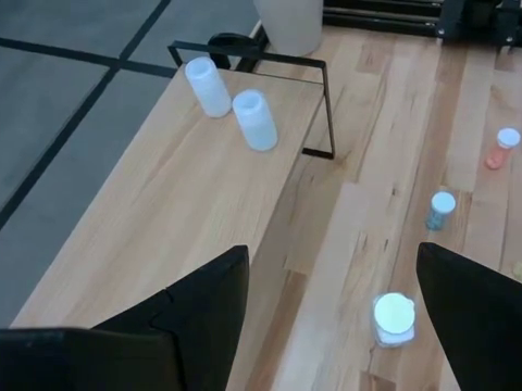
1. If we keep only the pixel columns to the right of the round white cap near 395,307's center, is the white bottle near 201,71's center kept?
no
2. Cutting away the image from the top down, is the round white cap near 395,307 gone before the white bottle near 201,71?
no
